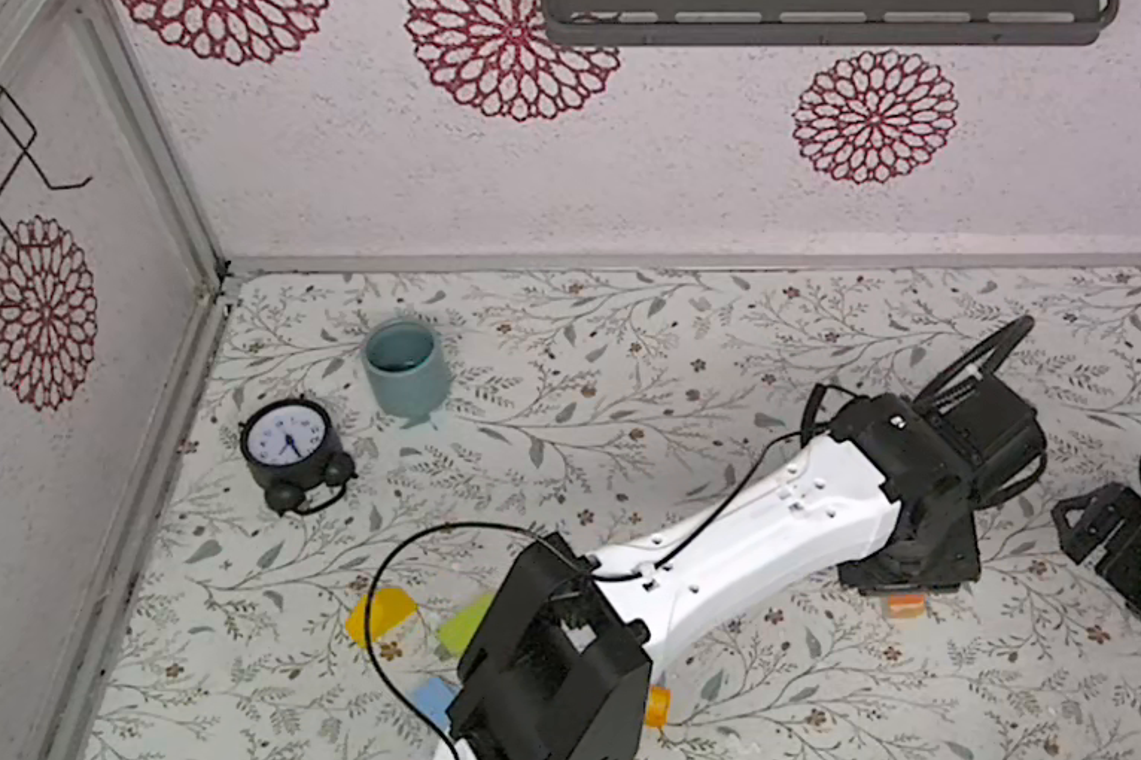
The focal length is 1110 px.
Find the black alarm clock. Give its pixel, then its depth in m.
(291, 446), 1.050 m
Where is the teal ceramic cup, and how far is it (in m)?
(408, 374), 1.058 m
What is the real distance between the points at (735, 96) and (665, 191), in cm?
14.3
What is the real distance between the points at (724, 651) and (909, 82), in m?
0.59
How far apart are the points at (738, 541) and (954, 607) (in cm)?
45.4
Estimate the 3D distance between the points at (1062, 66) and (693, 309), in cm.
45.0
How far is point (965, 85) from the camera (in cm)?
111.9
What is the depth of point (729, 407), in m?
1.11
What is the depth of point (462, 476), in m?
1.07
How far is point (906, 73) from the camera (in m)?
1.11
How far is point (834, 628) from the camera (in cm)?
96.2
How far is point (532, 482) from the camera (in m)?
1.06
